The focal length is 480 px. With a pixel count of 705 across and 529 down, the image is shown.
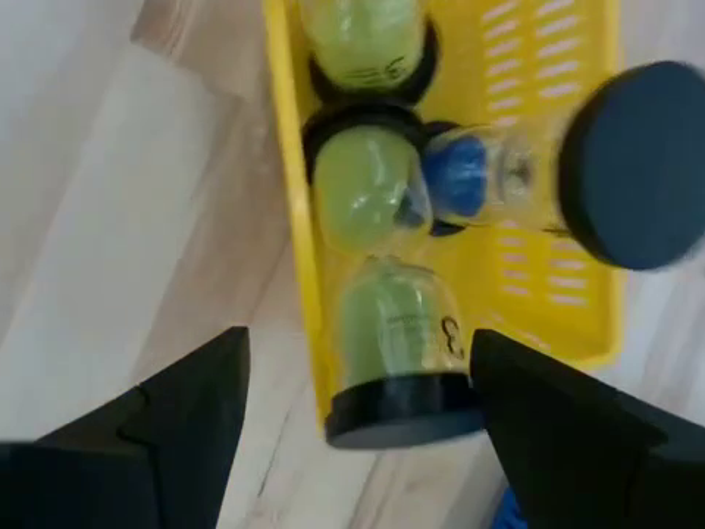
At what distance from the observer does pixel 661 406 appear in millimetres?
275

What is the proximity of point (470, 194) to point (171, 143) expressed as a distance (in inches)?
4.11

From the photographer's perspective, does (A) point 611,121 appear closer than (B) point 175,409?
No

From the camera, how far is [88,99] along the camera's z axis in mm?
155

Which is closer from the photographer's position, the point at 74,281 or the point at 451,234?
the point at 74,281

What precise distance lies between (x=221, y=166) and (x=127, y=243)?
0.143 feet

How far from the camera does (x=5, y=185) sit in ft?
0.488

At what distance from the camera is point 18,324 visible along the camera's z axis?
155mm

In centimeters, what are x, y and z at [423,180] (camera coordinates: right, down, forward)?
(2.2, -2.7, 15.4)

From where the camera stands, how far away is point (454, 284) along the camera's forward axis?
212 millimetres

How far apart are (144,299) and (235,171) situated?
58 millimetres

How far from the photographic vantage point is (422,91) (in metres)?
0.168

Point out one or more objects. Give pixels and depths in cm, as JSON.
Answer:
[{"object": "black round roll", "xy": [646, 146], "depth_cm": 10.9}]

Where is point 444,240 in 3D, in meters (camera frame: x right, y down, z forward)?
(0.038, -0.010, 0.207)

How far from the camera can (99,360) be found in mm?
166

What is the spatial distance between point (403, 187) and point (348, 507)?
148mm

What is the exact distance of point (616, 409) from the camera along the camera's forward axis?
71 millimetres

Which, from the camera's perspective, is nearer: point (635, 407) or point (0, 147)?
point (635, 407)
